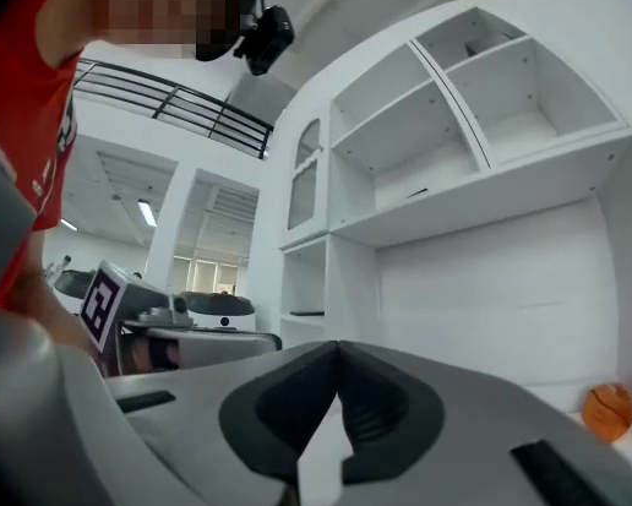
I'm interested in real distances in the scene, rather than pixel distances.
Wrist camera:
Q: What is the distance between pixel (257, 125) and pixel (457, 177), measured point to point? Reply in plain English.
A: Between pixel (257, 125) and pixel (457, 177), the distance is 116.3 inches.
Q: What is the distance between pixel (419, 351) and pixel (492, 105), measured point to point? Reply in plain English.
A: Between pixel (419, 351) and pixel (492, 105), the distance is 28.2 inches.
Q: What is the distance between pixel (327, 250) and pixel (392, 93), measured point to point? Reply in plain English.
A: Between pixel (327, 250) and pixel (392, 93), the distance is 26.4 inches.
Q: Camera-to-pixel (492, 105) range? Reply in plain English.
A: The distance from the camera to pixel (492, 105) is 10.7 inches.
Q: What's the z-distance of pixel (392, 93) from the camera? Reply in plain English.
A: The camera's distance to pixel (392, 93) comes out to 21.3 inches.
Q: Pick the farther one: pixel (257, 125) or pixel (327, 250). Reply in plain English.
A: Between pixel (257, 125) and pixel (327, 250), the object deeper in the scene is pixel (257, 125).
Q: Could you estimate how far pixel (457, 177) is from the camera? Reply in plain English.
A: Pixel (457, 177) sits 16.0 inches from the camera.
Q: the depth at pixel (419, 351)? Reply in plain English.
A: The range from the camera to pixel (419, 351) is 17.1 inches.
